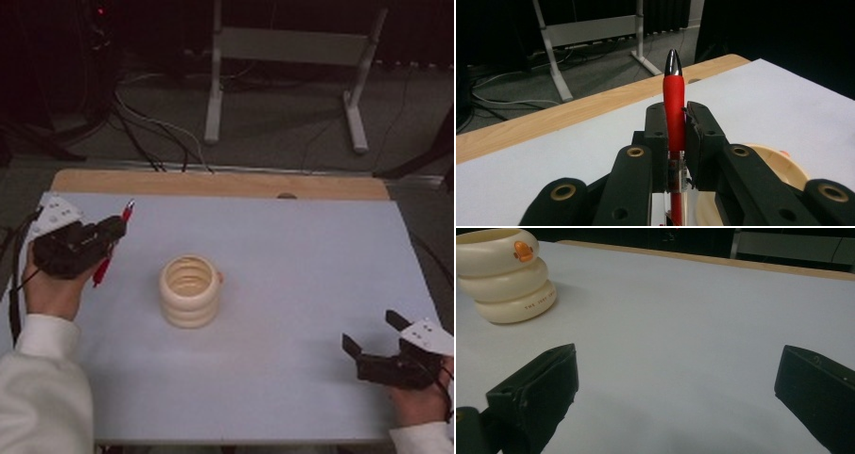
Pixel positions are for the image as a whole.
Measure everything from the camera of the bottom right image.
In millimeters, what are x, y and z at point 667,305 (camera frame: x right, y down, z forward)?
(17, -50, 291)

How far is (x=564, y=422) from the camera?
0.16 meters

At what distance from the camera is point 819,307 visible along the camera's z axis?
0.27 metres

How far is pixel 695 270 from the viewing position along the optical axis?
15.26 inches

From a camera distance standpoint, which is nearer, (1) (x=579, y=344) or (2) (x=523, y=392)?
(2) (x=523, y=392)

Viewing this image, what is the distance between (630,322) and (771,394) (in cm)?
17.4

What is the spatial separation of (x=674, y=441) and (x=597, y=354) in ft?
0.39

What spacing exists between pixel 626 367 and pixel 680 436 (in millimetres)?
84

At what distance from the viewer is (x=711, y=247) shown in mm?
1669

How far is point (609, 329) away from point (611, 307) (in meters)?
0.05

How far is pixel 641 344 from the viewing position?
0.23 m

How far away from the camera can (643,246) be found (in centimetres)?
153.9

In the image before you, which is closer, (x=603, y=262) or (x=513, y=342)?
(x=513, y=342)

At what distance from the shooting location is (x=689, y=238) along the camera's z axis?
1783mm

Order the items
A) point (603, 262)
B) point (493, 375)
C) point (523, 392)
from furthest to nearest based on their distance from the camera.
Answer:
point (603, 262) > point (493, 375) > point (523, 392)

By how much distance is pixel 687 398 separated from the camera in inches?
6.85

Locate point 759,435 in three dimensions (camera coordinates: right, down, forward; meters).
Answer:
(0.076, 0.069, 0.148)
